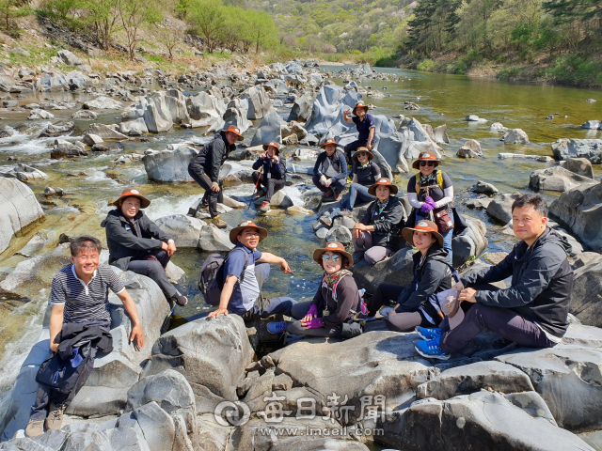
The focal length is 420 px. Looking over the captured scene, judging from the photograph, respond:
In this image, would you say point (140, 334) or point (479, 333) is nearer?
point (479, 333)

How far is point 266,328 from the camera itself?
210 inches

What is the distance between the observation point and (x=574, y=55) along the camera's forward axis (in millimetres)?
42438

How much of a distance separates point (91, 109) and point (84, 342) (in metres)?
20.6

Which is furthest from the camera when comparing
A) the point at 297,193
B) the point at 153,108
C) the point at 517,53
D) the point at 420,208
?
the point at 517,53

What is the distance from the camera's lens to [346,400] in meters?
3.78

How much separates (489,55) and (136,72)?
46270mm

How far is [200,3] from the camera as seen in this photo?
5562 cm

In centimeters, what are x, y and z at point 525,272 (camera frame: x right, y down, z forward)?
(186, 39, 345)

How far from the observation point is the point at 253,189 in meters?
11.1

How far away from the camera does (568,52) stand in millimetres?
45500

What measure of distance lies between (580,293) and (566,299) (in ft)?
5.93

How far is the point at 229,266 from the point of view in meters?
4.88

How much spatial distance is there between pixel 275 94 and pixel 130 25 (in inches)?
748

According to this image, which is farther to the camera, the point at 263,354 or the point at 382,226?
the point at 382,226

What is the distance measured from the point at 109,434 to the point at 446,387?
259 centimetres

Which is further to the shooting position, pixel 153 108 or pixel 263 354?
pixel 153 108

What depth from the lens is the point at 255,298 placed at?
521cm

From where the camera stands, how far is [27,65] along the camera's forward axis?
29.6m

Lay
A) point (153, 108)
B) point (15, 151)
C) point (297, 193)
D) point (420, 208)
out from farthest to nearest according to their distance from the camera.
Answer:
point (153, 108)
point (15, 151)
point (297, 193)
point (420, 208)

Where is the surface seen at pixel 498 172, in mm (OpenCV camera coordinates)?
(6172, -1664, 13016)

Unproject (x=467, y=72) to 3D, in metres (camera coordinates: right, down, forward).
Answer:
(22.60, -20.80, 56.56)

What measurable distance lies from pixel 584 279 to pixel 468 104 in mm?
25188
